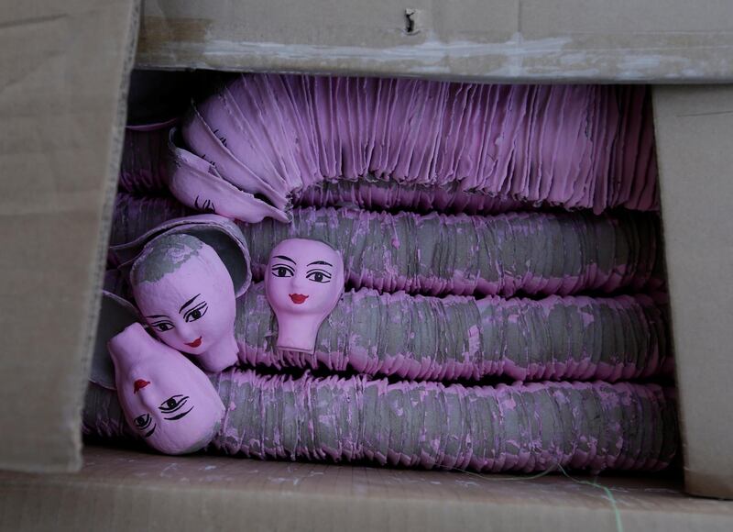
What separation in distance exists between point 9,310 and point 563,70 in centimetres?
48

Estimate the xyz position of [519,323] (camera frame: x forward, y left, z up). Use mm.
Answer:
(752, -169, -63)

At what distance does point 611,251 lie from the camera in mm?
751

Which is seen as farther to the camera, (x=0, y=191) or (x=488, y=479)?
(x=488, y=479)

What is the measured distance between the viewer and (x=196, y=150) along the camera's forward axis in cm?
72

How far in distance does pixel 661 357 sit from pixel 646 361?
0.05ft

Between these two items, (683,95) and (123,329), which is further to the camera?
(123,329)

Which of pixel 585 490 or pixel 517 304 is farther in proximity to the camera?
pixel 517 304

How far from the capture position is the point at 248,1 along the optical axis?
1.89 ft

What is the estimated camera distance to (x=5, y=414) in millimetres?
498

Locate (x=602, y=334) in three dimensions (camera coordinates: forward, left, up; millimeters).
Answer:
(741, -255, -74)

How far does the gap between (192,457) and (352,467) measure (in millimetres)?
167

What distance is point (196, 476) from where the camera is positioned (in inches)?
23.7

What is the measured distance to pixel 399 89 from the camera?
2.29ft

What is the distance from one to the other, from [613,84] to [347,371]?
16.0 inches

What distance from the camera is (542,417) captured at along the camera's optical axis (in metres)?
0.72

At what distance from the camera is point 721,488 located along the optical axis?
584 mm

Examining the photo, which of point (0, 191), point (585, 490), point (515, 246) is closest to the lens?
point (0, 191)

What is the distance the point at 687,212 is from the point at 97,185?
487mm

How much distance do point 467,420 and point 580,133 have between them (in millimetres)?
319

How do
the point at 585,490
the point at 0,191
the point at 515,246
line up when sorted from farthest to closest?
the point at 515,246 → the point at 585,490 → the point at 0,191

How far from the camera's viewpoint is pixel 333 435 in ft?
2.35

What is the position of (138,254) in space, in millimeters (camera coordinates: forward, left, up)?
(737, 245, 12)
